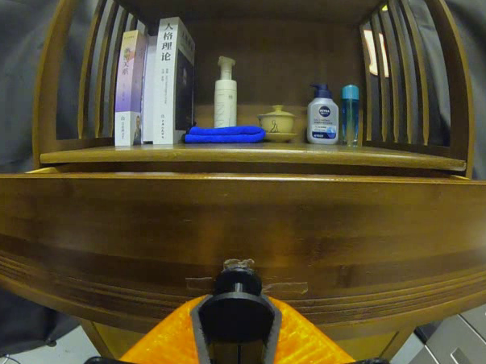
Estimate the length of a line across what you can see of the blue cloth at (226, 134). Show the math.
Physical span ≈ 13.5 cm
Endpoints: (187, 134), (264, 134)
Span in the image = 264 - 187 = 77 px
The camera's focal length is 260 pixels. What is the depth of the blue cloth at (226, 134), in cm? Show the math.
Distance from the camera = focal length · physical span / span in the image = 260 · 13.5 / 77 = 45.6 cm
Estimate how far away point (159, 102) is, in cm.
40.0
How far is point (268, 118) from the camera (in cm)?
50.0
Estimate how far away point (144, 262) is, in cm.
16.2
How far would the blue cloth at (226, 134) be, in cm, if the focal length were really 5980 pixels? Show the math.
Distance from the camera = focal length · physical span / span in the image = 5980 · 13.5 / 77 = 1048.4 cm
